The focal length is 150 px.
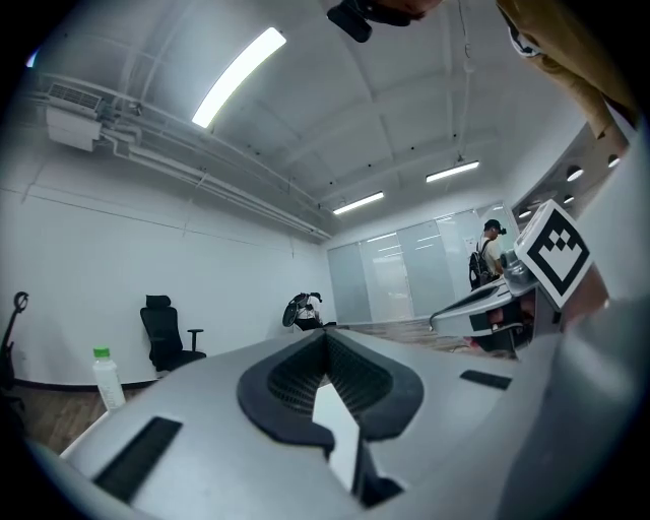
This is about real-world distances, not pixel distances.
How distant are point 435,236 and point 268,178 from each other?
167.68 inches

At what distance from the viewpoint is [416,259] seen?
3.60 m

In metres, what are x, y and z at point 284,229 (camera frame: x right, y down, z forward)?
(-1.020, -0.748, 3.907)

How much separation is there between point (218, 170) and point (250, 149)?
0.73 m

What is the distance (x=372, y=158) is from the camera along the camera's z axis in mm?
3064

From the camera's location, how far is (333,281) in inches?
186.88

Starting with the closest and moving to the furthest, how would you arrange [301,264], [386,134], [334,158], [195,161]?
1. [195,161]
2. [386,134]
3. [334,158]
4. [301,264]

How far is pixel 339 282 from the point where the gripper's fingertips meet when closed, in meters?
4.62

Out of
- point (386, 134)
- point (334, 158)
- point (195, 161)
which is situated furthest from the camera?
point (334, 158)

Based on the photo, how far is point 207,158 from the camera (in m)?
2.03

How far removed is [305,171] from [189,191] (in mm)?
2428

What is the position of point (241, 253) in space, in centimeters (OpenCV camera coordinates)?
(-153.7, -7.5, 264.7)

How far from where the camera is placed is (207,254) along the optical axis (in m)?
2.09

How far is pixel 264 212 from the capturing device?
2895 millimetres

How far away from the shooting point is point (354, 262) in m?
4.47

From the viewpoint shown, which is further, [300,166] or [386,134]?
[300,166]

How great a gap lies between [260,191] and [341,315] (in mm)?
4023

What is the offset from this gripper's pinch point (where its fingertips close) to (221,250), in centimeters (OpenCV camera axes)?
(-174.0, -17.4, 221.3)

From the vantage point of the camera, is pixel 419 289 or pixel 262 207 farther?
pixel 419 289

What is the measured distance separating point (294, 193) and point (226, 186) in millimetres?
1840

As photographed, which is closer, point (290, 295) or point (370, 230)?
point (290, 295)

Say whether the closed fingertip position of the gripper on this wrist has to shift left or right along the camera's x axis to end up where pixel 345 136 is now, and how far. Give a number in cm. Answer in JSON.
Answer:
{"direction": "right", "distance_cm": 42.1}

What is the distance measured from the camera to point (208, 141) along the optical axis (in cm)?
177.9

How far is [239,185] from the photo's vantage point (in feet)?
8.63

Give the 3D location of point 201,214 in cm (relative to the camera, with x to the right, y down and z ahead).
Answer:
(-203.4, -71.2, 210.3)

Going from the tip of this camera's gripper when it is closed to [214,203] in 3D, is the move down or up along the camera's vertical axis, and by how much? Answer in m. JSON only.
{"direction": "up", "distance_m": 1.034}

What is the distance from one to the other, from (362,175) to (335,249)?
91.68 inches
